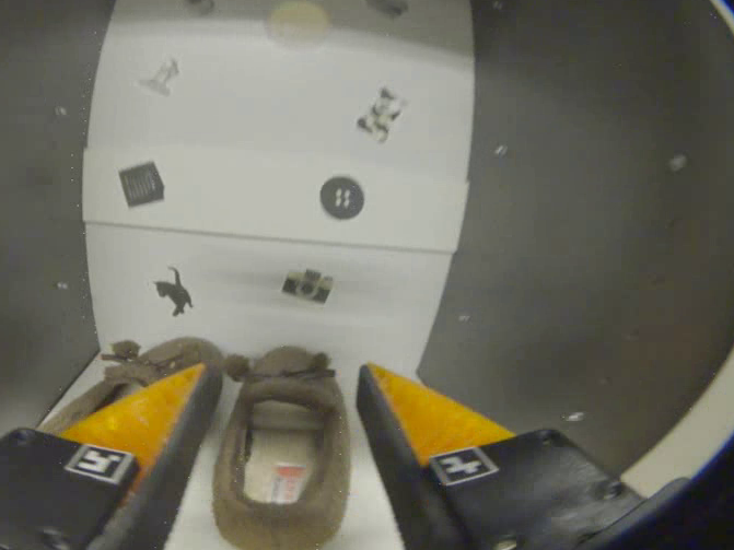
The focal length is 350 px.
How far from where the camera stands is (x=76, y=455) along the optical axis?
5.6 centimetres

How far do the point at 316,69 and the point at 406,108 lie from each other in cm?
8.6

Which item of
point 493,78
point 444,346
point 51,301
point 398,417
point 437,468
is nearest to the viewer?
point 437,468

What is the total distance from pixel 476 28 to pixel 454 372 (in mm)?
373

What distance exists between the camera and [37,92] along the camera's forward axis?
4.74 inches

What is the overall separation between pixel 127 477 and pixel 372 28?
36.4 centimetres

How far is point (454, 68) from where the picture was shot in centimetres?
26.8

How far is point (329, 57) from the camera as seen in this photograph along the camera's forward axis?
240mm

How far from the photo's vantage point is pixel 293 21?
220 mm

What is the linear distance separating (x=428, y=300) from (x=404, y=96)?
21.3cm

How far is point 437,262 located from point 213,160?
0.22 meters

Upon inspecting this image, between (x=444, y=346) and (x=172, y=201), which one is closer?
(x=172, y=201)

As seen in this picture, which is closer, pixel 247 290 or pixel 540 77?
pixel 540 77

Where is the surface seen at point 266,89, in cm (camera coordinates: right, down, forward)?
(-7.4, -17.1, 23.7)

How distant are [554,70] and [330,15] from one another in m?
0.20

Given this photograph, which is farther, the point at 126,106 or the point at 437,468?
the point at 126,106

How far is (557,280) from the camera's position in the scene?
0.21 m

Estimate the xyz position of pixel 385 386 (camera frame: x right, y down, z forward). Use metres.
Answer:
(0.010, 0.053, 0.140)

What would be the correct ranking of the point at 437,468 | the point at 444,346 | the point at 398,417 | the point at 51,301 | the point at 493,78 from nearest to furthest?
the point at 437,468
the point at 398,417
the point at 51,301
the point at 493,78
the point at 444,346

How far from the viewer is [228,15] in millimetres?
203

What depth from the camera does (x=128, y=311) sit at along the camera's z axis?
270 millimetres

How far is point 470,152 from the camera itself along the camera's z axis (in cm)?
29.6

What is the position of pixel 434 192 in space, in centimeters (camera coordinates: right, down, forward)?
(6.3, -8.0, 30.2)
